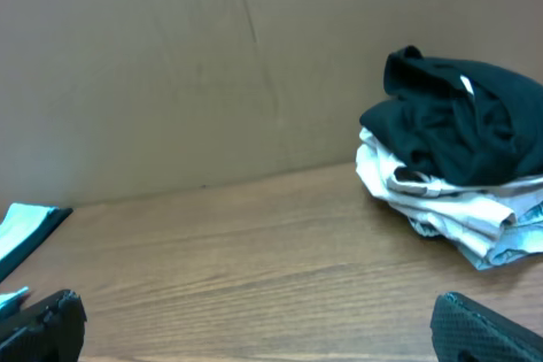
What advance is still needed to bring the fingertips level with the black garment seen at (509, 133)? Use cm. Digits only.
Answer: 28.6
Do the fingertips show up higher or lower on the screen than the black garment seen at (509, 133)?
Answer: lower
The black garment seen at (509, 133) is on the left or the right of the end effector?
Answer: right
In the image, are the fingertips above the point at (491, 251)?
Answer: no
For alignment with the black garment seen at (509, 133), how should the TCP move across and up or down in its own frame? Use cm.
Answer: 25.2 right, 4.6 down
